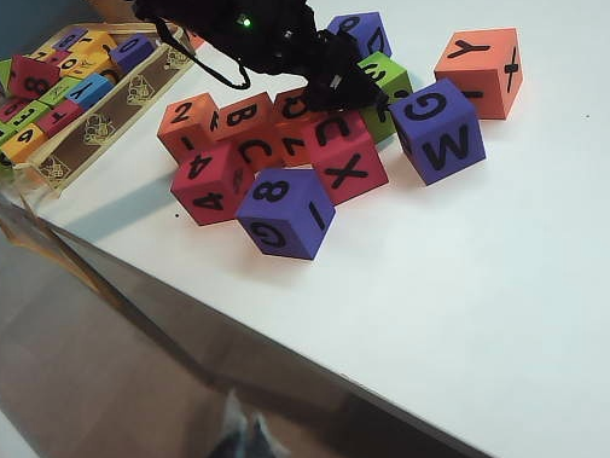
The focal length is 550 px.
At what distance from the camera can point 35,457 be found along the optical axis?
38.8cm

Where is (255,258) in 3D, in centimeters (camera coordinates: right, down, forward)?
(-4.1, 2.4, 45.3)

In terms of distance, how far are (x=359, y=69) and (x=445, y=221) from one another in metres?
0.133

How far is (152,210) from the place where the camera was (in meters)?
0.554

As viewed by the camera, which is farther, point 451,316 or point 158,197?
point 158,197

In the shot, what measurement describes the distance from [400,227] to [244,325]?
138 mm

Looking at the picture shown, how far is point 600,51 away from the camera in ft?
1.476

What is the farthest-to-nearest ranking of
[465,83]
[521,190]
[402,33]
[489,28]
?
1. [402,33]
2. [489,28]
3. [465,83]
4. [521,190]

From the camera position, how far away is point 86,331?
5.382 ft

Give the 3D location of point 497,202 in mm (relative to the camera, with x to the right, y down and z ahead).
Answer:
(137, -19, 394)

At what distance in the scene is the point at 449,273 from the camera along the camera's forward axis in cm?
37.1

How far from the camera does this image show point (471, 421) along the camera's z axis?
0.306 meters

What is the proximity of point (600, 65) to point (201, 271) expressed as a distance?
14.39 inches

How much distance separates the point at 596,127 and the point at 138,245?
402mm

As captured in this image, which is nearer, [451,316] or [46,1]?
[451,316]

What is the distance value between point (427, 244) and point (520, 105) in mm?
151

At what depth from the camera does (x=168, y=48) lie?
70.7 centimetres

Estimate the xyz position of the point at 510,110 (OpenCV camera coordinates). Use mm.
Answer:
(167, -96, 447)

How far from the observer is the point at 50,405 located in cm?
150.3

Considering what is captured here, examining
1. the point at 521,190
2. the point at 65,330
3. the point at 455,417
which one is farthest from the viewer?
the point at 65,330

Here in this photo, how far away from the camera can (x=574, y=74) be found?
0.445 metres

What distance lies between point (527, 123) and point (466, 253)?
0.129 meters
